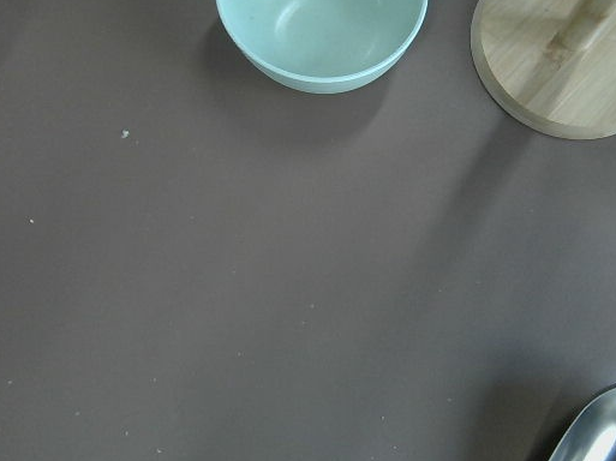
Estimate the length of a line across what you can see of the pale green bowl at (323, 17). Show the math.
True span ≈ 12.4 cm
Edges: (221, 19), (422, 19)
Span in pixels = 422 - 221 = 201 px
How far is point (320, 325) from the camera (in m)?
0.356
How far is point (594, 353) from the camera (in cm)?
36.2
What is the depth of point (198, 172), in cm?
37.6
